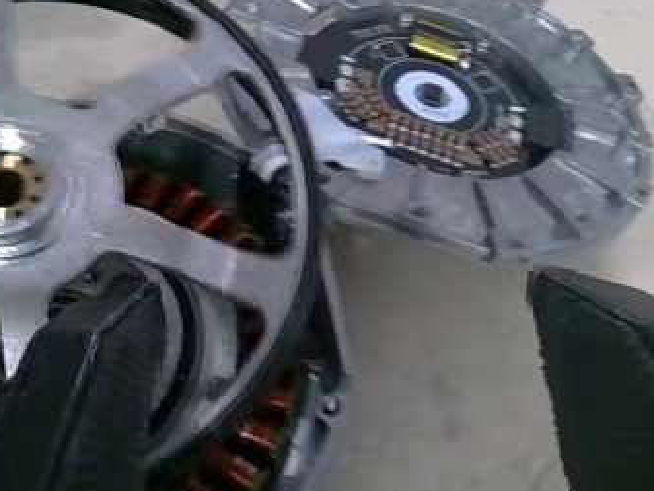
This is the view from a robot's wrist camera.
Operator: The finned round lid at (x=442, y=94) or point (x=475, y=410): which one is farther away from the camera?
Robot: The finned round lid at (x=442, y=94), it's more distant.
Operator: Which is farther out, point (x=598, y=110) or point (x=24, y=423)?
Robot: Point (x=598, y=110), by depth.
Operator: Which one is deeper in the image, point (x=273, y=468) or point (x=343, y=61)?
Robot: Point (x=343, y=61) is farther.
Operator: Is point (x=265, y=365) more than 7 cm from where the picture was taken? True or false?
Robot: True.
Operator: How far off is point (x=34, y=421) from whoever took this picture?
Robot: Point (x=34, y=421) sits about 6.6 cm away.
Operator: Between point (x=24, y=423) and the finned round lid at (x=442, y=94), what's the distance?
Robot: Just about 11.4 cm.
